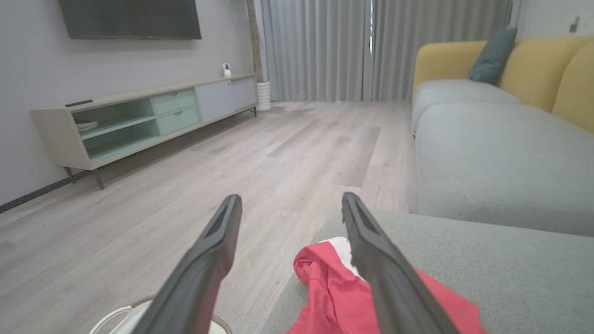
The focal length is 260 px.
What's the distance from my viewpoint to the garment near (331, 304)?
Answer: Around 10.4 inches.
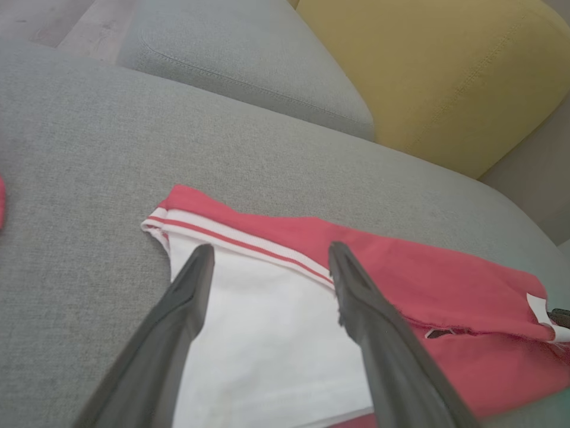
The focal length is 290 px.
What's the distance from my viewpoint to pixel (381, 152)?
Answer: Around 18.7 inches.
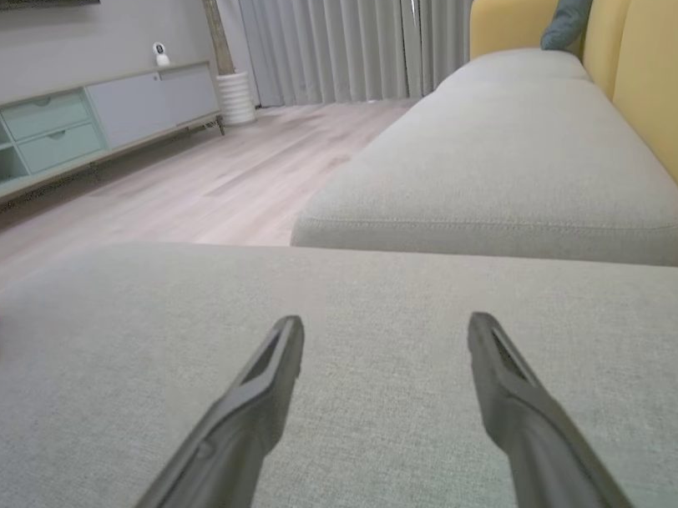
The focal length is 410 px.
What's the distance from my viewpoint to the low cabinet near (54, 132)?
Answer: Around 85.0 inches.
